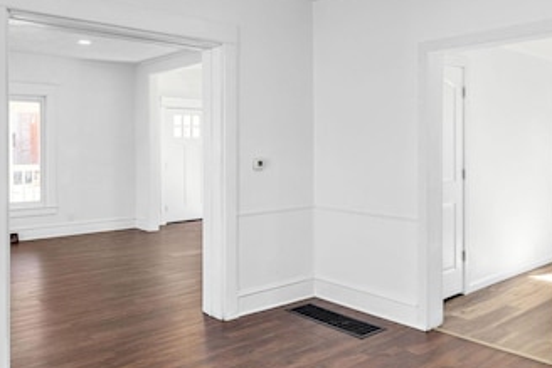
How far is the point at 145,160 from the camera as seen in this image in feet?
27.3

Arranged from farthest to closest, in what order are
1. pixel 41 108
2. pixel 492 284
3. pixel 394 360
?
pixel 41 108
pixel 492 284
pixel 394 360

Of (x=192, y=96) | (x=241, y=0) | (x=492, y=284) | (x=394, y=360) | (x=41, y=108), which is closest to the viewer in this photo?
(x=394, y=360)

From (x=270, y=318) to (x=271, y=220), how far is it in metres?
0.79

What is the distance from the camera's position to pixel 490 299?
15.6ft

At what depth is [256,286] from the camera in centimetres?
440

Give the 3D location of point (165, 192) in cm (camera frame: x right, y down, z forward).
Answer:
(-192, 13, 919)

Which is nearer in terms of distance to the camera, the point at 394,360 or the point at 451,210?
the point at 394,360

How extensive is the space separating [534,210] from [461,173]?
1.49m

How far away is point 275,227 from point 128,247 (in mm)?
3189

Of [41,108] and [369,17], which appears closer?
[369,17]

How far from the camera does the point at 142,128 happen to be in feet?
27.6

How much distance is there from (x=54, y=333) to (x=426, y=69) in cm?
333

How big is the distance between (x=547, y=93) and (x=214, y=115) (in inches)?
154

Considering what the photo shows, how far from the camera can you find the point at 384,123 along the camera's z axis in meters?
4.19

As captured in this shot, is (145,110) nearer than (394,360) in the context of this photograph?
No

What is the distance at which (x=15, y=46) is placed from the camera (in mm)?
6900

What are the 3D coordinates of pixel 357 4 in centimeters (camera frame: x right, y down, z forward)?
(67, -149, 431)

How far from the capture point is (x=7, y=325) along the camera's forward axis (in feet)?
10.1

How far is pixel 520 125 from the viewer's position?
17.9 ft

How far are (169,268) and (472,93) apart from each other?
11.8ft

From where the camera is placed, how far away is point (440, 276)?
162 inches

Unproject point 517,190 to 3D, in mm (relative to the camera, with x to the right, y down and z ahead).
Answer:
(2446, 59, 5458)
